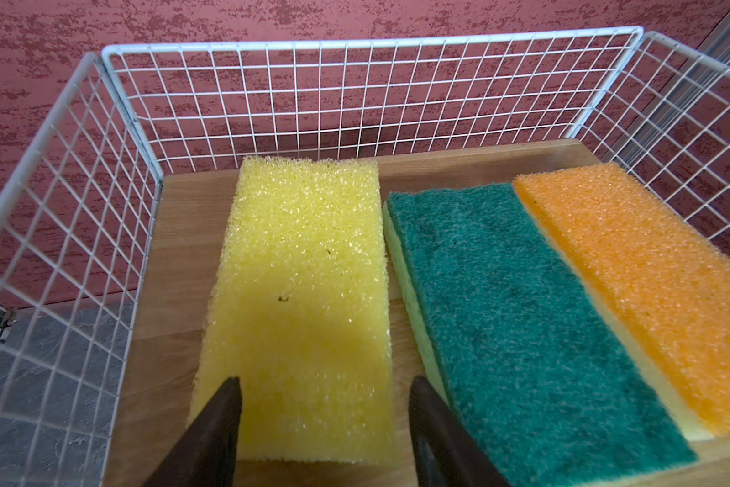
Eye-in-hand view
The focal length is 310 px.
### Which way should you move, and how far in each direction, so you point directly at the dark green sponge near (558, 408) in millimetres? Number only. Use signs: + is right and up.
78, -11

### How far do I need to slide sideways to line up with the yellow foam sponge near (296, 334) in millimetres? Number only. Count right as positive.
-9

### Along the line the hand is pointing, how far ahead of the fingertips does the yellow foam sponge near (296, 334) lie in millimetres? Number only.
19

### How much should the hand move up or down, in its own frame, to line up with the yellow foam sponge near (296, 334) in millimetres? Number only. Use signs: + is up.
5

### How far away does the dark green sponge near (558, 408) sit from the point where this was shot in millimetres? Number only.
102

